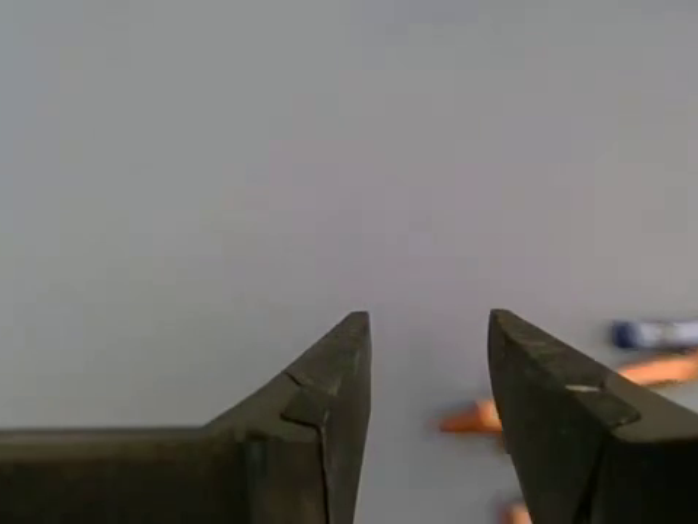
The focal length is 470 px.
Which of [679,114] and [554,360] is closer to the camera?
[554,360]

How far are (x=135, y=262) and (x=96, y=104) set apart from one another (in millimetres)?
51

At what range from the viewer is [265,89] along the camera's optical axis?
0.500 ft

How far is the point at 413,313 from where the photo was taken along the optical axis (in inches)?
5.51

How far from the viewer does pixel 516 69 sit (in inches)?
6.29

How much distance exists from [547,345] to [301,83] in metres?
0.11

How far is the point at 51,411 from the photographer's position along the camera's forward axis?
0.13m

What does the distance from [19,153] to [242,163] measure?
0.207 feet

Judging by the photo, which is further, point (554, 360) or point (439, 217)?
point (439, 217)

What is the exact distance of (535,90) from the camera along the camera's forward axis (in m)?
0.16

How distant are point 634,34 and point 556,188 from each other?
0.235 feet

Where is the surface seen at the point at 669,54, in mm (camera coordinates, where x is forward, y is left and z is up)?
(165, -118, 76)

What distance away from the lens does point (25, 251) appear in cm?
13.8

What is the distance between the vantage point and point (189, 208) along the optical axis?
0.468ft

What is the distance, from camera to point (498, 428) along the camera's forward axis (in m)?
0.13

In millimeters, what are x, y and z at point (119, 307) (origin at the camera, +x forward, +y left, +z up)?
(136, 63, -13)

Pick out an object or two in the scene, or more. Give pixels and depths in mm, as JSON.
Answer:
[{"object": "orange crayon", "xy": [669, 368], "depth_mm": 136}]

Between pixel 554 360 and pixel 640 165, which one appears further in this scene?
pixel 640 165
